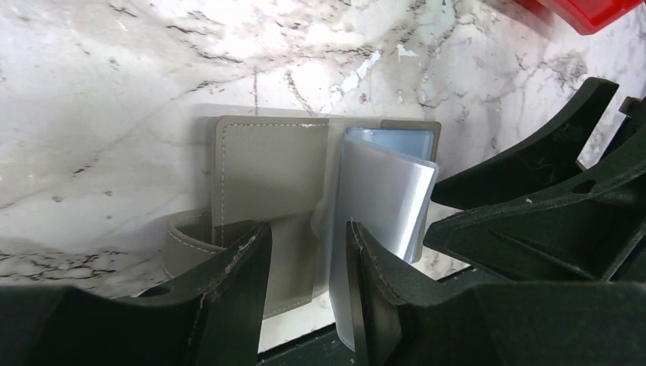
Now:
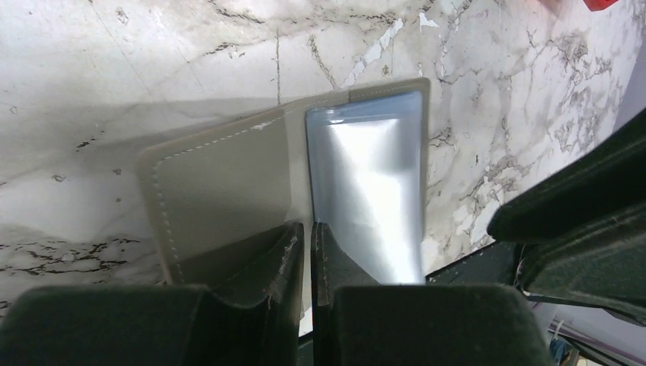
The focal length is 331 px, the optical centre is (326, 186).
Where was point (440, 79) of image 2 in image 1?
[422, 104]
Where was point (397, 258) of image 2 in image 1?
hidden
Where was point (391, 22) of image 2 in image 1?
[368, 54]
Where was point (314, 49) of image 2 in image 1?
[290, 83]
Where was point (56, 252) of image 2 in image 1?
[54, 262]
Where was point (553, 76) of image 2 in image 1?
[548, 96]
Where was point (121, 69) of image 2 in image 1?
[113, 107]
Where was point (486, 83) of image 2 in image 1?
[472, 105]
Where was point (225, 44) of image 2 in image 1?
[206, 82]
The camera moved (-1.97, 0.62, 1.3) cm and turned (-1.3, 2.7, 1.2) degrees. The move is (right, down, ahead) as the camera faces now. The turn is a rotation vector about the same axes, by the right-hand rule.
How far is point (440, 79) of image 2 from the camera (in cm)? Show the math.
Match in image 1: (422, 104)
Lens distortion: small
Without the rotation = (422, 104) rotated by (1.3, -2.7, -1.2) degrees = (404, 95)
Parallax in x = 404 - 440 = -36 px
Pixels from centre = 404 - 326 = 78 px
Depth = (focal length * move right - pixels from centre * move ahead) / parallax = (331 * (-1.97) - 78 * 1.3) / (-36) = (-652.07 - 101.4) / (-36) = -753.47 / (-36) = 20.9 cm
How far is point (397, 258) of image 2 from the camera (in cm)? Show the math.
Match in image 1: hidden, so can't triangulate
Depth: about 20.8 cm
